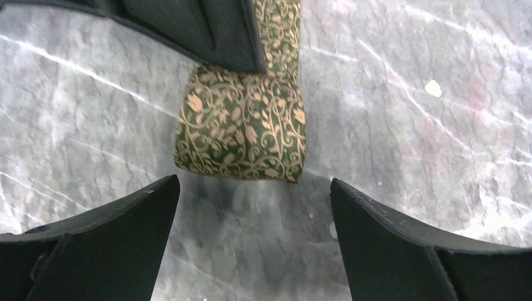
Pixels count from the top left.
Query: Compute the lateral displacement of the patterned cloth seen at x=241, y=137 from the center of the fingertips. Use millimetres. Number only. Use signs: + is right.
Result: -4
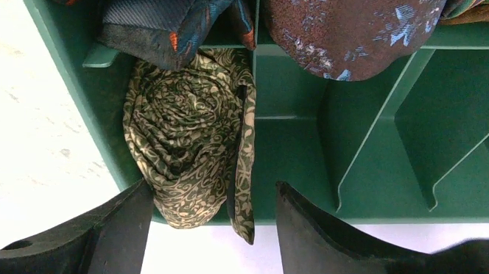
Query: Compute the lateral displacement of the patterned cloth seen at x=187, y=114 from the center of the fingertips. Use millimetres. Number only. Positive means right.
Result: -9
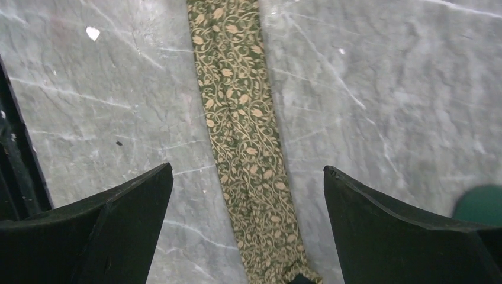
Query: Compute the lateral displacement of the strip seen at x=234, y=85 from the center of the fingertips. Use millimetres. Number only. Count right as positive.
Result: -10
